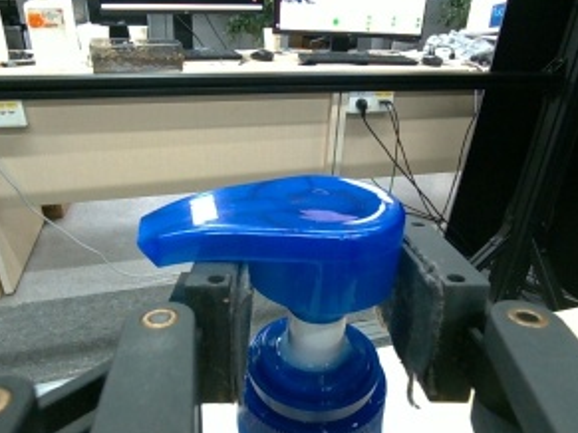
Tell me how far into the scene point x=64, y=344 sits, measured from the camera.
128.2 centimetres.
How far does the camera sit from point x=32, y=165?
Looks like 131.2 centimetres.
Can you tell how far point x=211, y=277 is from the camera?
It's roughly 7.9 centimetres from the lens.
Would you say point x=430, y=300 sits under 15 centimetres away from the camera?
Yes
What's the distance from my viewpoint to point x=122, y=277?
About 160.2 centimetres from the camera.
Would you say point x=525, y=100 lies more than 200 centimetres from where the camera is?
No
